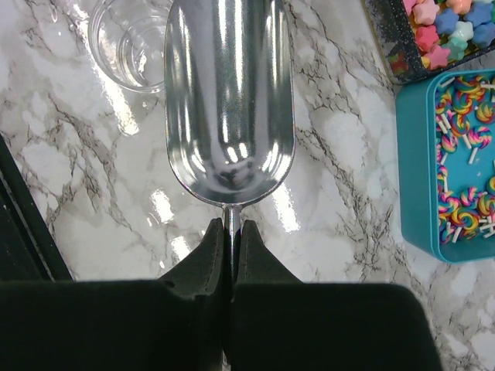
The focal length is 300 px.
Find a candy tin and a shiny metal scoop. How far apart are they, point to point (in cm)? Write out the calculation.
Candy tin: at (384, 42), depth ≈ 30.0 cm
Shiny metal scoop: at (230, 100), depth ≈ 11.9 cm
Offset in the image plane ≈ 18.0 cm
Depth offset = 30.0 − 11.9 = 18.1 cm
Straight-line distance = √(offset in the image plane² + depth offset²) = √(18.0² + 18.1²) = 25.5 cm
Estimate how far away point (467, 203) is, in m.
0.332
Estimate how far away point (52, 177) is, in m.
0.314
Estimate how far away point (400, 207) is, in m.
0.344
